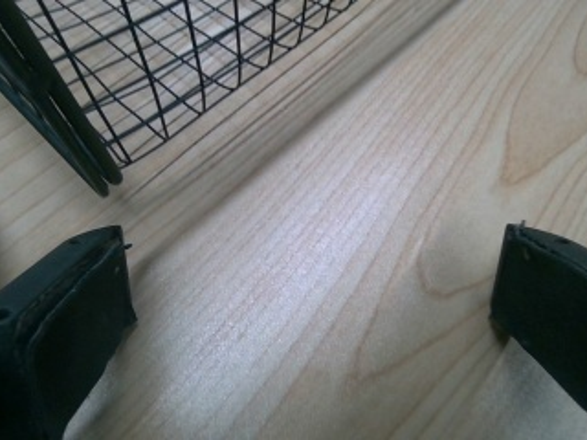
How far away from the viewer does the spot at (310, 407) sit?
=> ~8.8 cm.
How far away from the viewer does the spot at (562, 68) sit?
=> ~13.7 cm.
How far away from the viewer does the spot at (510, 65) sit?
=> ~13.7 cm.
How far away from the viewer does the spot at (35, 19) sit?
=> ~13.8 cm.
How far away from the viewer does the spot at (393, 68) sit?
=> ~13.5 cm.
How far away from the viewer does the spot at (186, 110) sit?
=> ~12.3 cm.
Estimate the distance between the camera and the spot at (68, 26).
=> ~13.6 cm.
